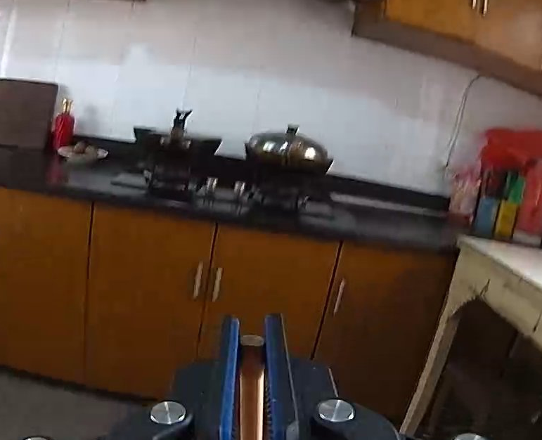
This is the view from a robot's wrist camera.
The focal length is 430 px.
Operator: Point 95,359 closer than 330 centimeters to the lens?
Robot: Yep.
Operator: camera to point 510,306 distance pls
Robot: 98 centimeters.
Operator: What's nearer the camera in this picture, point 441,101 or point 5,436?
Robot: Point 5,436.
